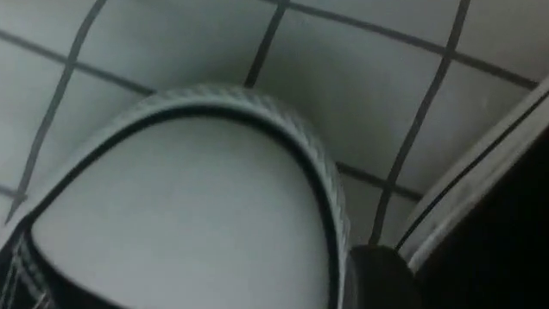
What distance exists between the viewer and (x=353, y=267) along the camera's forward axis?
109mm

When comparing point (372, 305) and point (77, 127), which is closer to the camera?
point (372, 305)

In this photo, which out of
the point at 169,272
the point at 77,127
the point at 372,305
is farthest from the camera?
the point at 77,127

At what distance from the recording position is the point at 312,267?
17.2 cm

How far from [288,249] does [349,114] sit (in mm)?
65

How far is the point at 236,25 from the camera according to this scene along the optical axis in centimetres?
22.0

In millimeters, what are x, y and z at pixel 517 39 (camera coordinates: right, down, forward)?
(69, -33, 228)

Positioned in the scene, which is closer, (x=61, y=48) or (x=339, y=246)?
(x=339, y=246)

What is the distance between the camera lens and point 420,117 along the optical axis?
0.223 meters

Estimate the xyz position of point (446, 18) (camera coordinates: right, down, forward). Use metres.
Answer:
(0.049, -0.039, 0.226)

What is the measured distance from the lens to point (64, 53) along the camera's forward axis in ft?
0.698

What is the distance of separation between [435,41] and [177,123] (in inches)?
3.54

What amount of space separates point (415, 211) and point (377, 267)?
116 millimetres

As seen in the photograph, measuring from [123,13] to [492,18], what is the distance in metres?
0.105

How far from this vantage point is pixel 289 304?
16.8 centimetres

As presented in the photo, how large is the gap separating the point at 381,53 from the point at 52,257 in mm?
110

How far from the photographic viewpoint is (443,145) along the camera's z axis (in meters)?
0.224

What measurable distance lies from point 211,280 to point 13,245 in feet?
0.161

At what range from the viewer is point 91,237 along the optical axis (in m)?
0.165

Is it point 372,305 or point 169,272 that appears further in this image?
point 169,272

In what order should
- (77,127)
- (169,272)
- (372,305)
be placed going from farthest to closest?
1. (77,127)
2. (169,272)
3. (372,305)

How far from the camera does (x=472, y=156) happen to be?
222 mm

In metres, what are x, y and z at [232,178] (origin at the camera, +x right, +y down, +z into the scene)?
(-0.009, 0.005, 0.167)
